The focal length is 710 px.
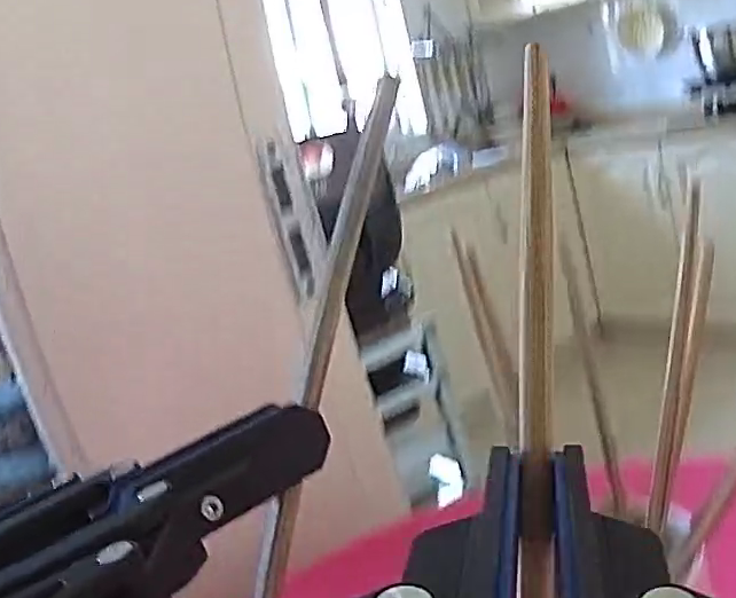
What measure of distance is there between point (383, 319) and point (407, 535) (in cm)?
66.0

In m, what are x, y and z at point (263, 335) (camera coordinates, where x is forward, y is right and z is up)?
(0.604, -0.091, -0.030)

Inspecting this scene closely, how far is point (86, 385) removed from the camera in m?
0.511

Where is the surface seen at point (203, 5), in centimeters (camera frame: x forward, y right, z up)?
(55.5, -14.9, 24.3)

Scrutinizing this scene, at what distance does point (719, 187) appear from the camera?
2.027m

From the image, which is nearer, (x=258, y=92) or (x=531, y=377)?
(x=531, y=377)

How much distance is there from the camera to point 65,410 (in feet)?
1.642

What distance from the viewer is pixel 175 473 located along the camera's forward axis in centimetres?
14.9

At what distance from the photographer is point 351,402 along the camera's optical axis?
0.662m

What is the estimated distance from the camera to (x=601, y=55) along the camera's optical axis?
107.52 inches

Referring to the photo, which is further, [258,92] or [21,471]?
[21,471]

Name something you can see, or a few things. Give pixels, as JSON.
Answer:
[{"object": "metal stick", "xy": [349, 250]}, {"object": "wooden chopstick", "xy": [534, 273]}]

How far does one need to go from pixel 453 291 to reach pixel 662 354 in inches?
31.64

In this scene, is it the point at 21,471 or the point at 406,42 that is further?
the point at 406,42

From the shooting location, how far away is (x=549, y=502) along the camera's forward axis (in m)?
0.112

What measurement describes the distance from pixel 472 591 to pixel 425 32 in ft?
9.675

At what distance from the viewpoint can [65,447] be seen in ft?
1.656

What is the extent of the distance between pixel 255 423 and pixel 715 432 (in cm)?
187.3
